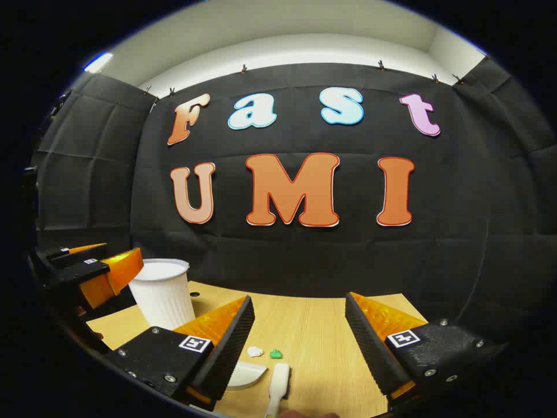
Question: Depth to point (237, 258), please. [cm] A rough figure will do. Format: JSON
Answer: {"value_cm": 66}

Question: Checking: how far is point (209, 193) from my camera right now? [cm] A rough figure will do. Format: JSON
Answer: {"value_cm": 66}

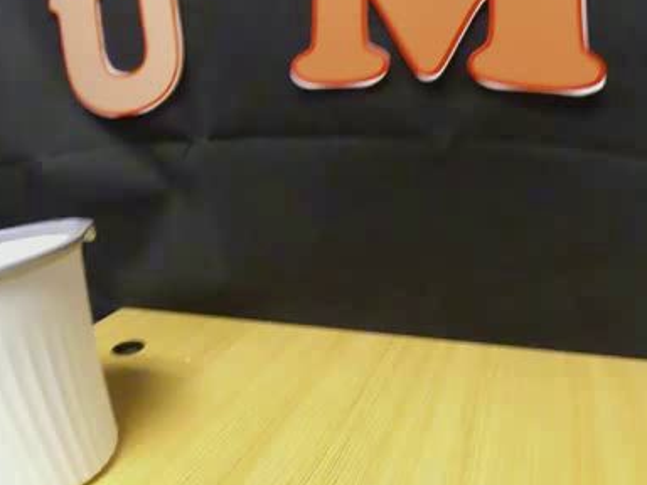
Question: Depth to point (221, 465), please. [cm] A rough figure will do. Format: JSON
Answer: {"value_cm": 43}

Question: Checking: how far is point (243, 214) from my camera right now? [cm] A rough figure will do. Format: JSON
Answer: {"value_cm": 63}

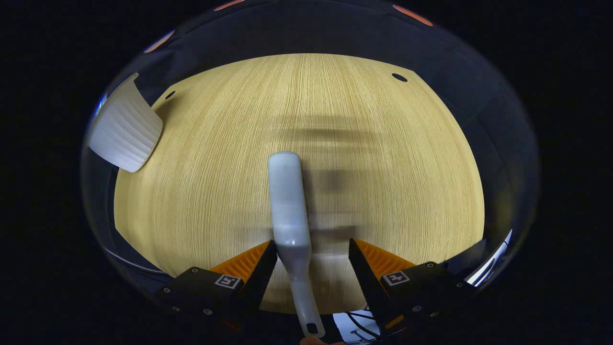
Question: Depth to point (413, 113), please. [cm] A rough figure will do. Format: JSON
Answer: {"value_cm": 24}

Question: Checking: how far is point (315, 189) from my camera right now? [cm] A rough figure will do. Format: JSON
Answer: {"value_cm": 18}

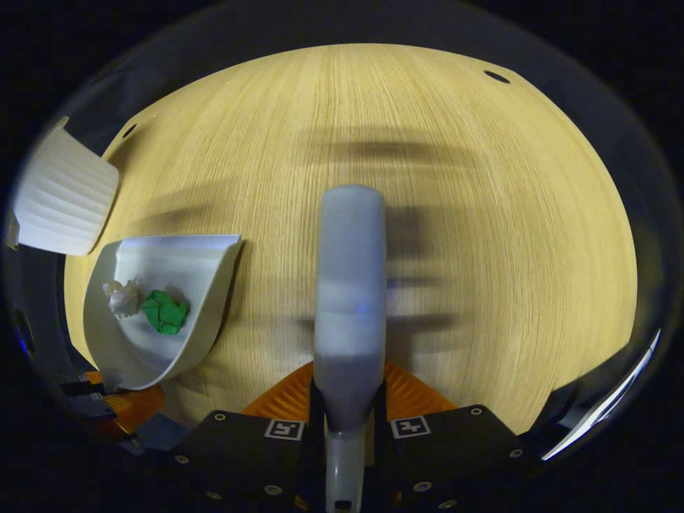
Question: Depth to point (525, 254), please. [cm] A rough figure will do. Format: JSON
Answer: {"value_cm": 15}

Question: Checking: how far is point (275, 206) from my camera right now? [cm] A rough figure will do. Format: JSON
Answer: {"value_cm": 17}

